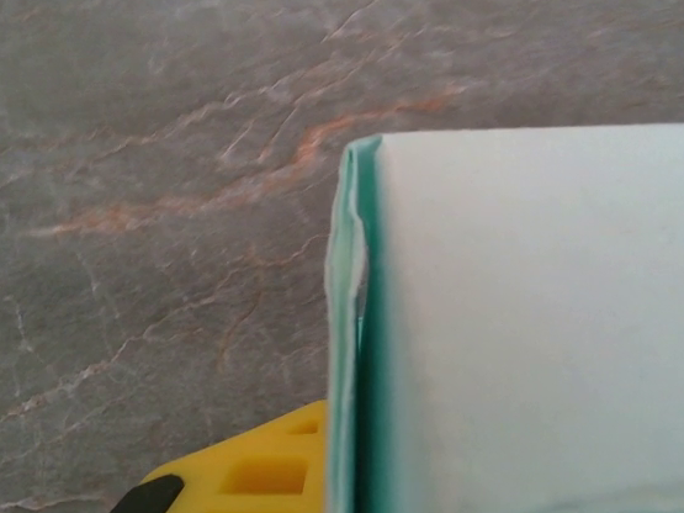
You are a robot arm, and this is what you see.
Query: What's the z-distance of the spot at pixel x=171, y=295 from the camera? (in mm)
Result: Somewhere near 159 mm.
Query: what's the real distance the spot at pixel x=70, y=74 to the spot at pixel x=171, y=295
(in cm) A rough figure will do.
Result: About 10 cm, straight-line.
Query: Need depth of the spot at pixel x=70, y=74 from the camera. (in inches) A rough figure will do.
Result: 7 in, roughly.
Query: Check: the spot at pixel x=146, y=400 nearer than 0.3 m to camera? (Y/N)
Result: Y
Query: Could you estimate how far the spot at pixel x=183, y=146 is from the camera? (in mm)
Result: It's about 180 mm away.
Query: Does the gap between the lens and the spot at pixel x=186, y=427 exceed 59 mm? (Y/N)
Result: Y
